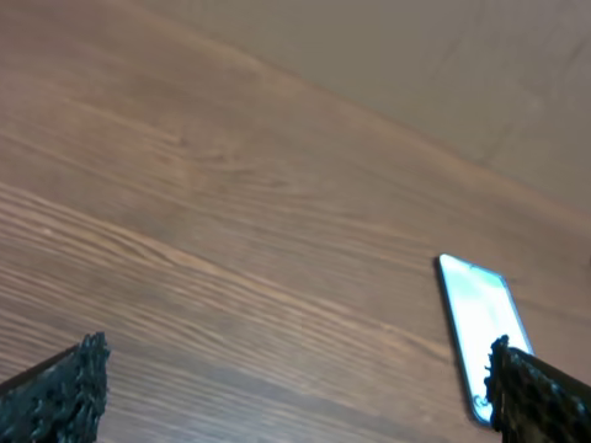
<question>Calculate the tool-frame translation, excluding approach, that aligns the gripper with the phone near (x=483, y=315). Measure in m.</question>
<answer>0.154 metres to the right, 0.149 metres down</answer>
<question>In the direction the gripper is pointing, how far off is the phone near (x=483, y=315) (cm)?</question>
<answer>19.9 centimetres</answer>
